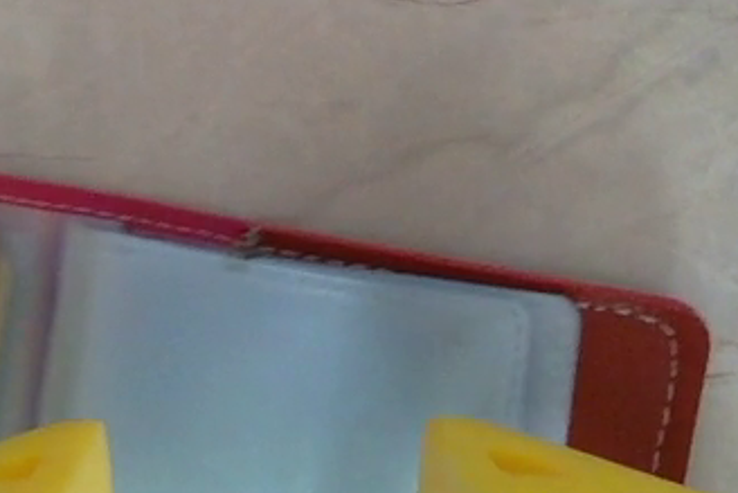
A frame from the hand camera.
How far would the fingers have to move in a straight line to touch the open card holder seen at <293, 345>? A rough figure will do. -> Roughly 3 centimeters.
